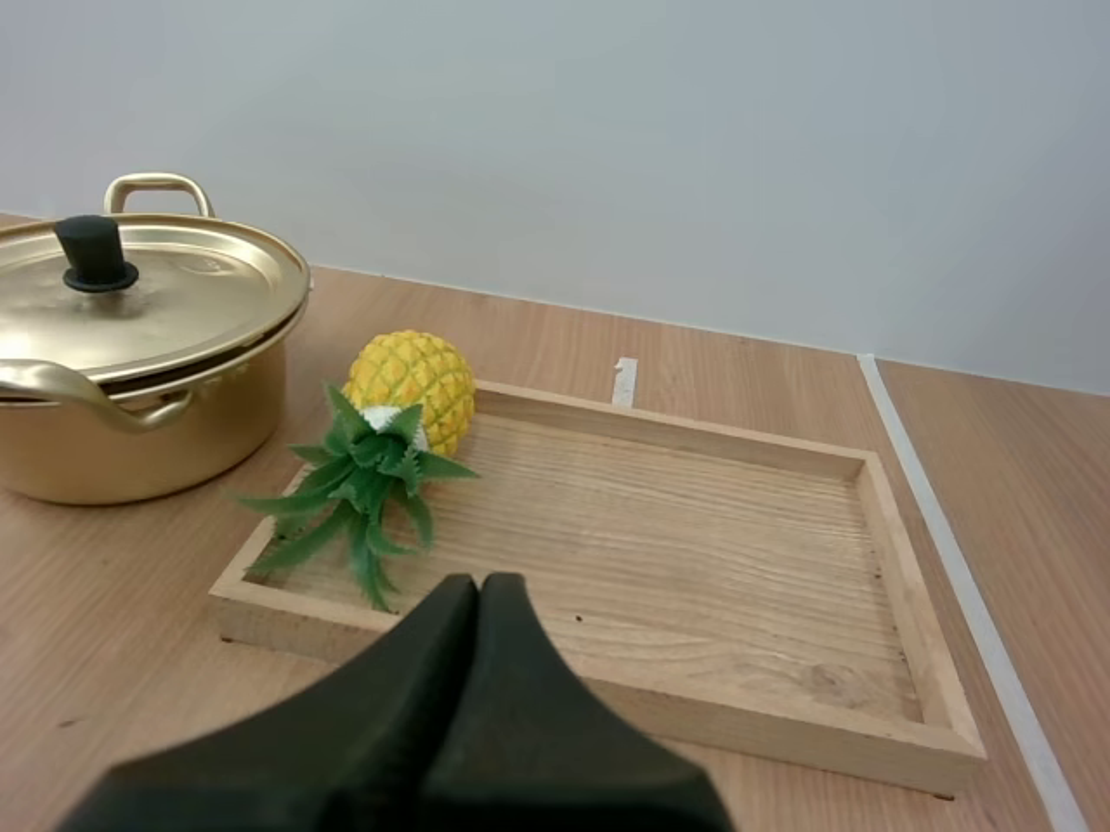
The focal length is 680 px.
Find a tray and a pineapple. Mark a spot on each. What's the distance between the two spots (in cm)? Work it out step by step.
Tray: pixel (694, 555), depth ≈ 29.0 cm
Pineapple: pixel (411, 385), depth ≈ 27.5 cm
Offset across the image ≈ 13.9 cm
Depth offset = 29.0 - 27.5 = 1.5 cm
Total distance = sqrt(offset across the image^2 + depth offset^2) = sqrt(13.9^2 + 1.5^2) = 14.0 cm
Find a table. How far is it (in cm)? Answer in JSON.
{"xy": [104, 572], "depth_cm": 25.9}
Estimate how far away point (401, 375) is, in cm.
27.7
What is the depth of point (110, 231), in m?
0.277
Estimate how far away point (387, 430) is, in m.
0.258
